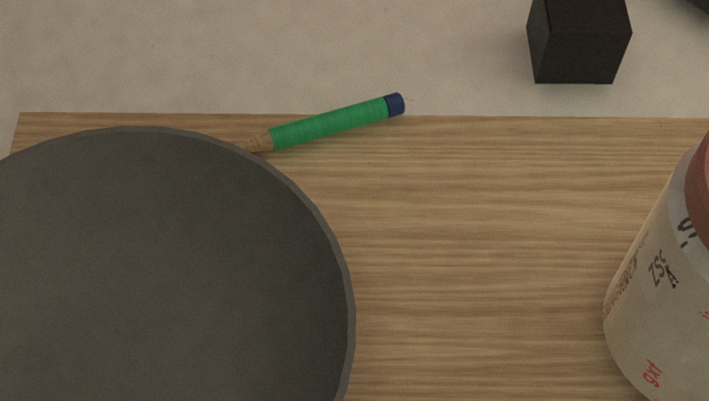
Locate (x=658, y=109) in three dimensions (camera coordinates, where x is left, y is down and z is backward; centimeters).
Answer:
(-14.7, -4.4, -43.3)

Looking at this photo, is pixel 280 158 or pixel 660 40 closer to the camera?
pixel 280 158

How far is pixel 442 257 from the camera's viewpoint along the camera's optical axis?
1.268 feet

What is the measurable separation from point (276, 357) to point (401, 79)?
0.16 m

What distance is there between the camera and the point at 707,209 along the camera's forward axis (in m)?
0.27

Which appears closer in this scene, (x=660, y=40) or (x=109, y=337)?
(x=109, y=337)

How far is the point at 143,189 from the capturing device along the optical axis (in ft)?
1.24

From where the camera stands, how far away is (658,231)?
0.30 m

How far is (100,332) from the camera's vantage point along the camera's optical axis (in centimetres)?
36.1

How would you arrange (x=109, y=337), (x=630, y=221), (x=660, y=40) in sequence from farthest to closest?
(x=660, y=40) > (x=630, y=221) > (x=109, y=337)

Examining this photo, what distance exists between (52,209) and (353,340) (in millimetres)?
144

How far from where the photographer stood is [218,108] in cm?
43.0

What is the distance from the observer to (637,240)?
0.33 metres

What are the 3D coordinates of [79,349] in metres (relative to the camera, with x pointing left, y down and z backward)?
(0.110, 0.059, -0.357)

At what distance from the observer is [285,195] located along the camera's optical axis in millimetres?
359

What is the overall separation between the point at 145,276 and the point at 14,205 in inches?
2.38

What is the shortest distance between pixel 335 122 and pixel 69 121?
0.414ft

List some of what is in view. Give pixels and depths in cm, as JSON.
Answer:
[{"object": "pen", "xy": [326, 124], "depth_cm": 41.2}]
